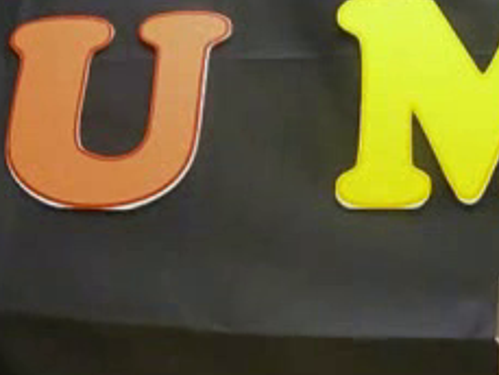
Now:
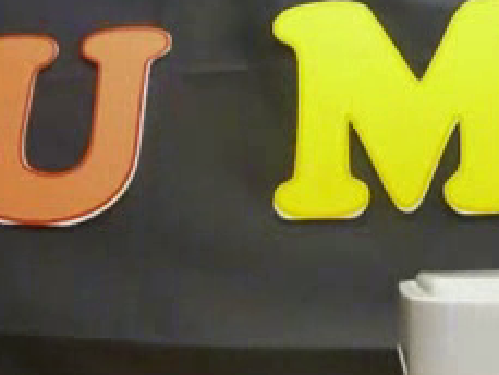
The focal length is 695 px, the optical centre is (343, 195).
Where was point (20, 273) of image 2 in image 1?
[72, 257]
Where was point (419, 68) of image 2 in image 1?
[482, 61]
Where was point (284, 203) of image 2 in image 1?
[346, 192]
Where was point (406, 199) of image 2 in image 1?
[467, 191]
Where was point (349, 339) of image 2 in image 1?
[410, 328]
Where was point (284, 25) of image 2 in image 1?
[347, 14]
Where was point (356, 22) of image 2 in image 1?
[420, 14]
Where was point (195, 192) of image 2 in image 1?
[254, 179]
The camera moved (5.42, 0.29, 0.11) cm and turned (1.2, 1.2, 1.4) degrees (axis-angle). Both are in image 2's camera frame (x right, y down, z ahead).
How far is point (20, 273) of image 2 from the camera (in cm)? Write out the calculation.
Match in image 1: (72, 257)
Lens distortion: too large to triangulate
Estimated depth ≈ 76.4 cm
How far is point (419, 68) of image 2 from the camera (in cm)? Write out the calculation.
Match in image 1: (482, 61)
Lens distortion: too large to triangulate
Estimated depth ≈ 80.4 cm
